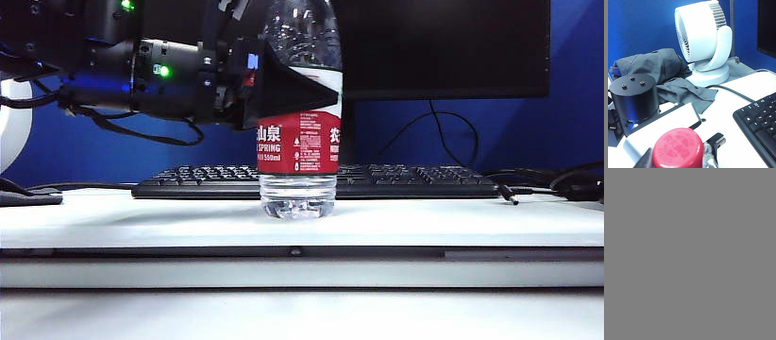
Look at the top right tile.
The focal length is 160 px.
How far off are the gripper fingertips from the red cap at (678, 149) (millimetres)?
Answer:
6 millimetres
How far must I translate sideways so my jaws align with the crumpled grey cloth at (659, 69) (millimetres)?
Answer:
107 millimetres left
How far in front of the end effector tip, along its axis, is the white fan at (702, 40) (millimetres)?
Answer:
445 millimetres
